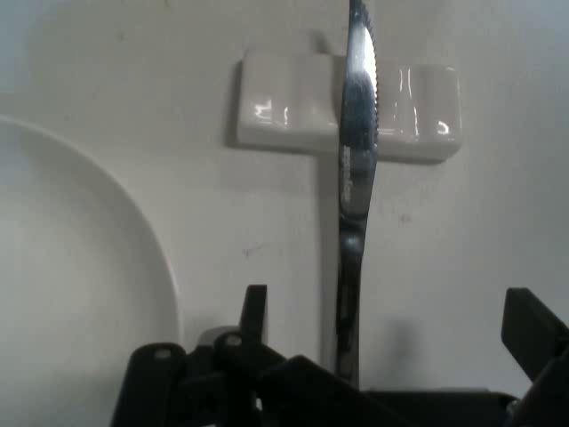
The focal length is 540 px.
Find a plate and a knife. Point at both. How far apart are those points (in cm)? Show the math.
Plate: pixel (87, 289), depth ≈ 22.8 cm
Knife: pixel (358, 119), depth ≈ 23.8 cm
Gap in the image plane ≈ 13.7 cm
Depth gap = 23.8 - 22.8 = 1.0 cm
Total distance = √(gap in the image plane² + depth gap²) = √(13.7² + 1.0²) = 13.7 cm
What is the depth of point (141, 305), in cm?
22.1
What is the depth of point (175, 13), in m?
0.266
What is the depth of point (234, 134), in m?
0.257
